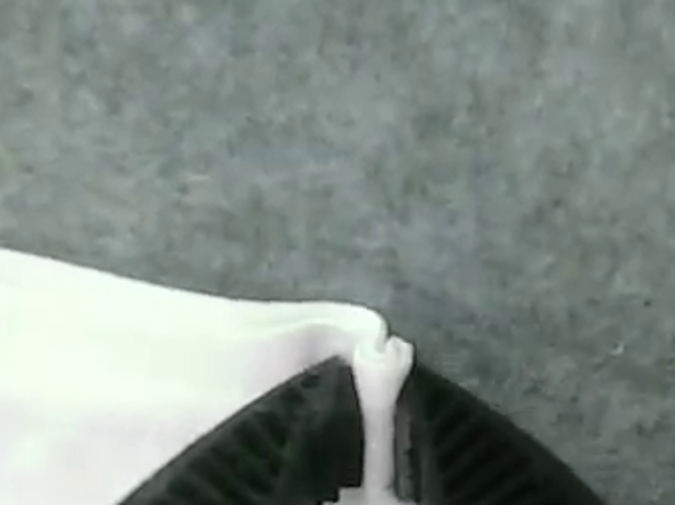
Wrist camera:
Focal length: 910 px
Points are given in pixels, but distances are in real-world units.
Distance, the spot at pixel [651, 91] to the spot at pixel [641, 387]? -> 4 cm.
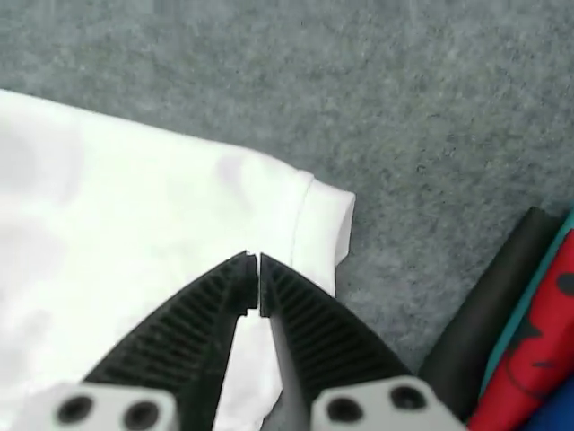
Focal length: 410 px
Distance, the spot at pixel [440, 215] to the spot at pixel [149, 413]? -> 15 cm.
